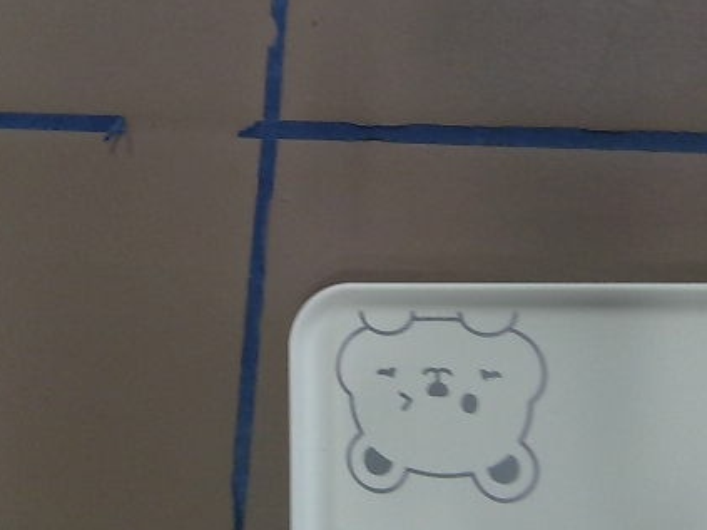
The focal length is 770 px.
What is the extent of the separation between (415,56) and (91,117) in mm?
192

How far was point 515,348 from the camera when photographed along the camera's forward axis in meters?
0.376

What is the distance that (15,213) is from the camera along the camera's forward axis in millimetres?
456

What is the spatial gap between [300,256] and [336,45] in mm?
113

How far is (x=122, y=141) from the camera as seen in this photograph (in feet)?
1.438

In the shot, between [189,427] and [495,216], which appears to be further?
[189,427]

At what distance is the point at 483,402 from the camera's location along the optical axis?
0.379 meters

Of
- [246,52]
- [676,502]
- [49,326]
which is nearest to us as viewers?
[676,502]

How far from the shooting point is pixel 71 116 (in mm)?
448

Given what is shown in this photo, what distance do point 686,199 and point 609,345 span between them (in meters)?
0.076

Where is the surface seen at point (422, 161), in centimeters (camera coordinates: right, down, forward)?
(3.5, -5.3, 39.2)

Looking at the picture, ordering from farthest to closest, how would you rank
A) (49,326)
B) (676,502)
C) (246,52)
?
(49,326)
(246,52)
(676,502)

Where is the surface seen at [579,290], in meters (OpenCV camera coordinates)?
(0.106, 0.012, 0.367)

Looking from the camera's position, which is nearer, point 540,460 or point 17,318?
point 540,460

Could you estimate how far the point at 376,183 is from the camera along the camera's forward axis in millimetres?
398

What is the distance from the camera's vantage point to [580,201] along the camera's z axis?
37.1cm

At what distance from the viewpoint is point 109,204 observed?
0.439 metres

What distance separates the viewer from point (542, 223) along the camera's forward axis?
1.233 feet

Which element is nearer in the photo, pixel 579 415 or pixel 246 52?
pixel 579 415

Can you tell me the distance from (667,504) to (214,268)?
0.252 meters

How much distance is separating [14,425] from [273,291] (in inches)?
7.14

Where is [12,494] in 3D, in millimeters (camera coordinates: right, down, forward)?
(-200, 134, 452)

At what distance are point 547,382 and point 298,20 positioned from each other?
227mm
